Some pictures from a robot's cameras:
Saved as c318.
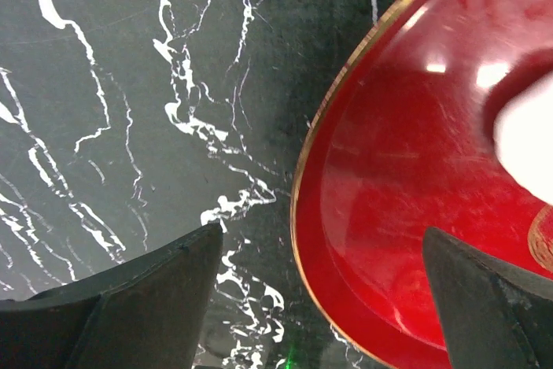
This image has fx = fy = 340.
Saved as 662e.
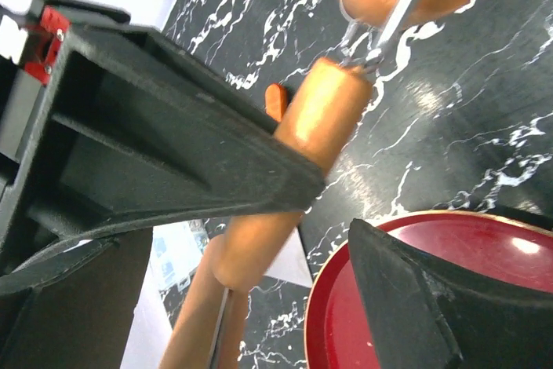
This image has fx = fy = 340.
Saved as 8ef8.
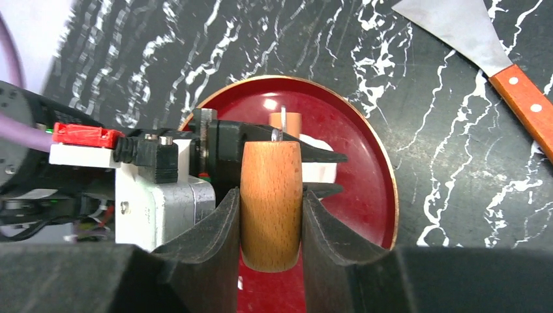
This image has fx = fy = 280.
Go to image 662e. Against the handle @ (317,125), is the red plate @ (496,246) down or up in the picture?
Down

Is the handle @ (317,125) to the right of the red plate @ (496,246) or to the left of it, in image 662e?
Left

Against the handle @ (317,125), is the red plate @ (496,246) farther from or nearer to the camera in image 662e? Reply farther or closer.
Farther

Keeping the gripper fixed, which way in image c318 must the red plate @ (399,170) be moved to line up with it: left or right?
Left

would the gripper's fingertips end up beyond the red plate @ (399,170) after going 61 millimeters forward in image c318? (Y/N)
Y

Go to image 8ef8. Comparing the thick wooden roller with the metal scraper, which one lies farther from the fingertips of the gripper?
The metal scraper

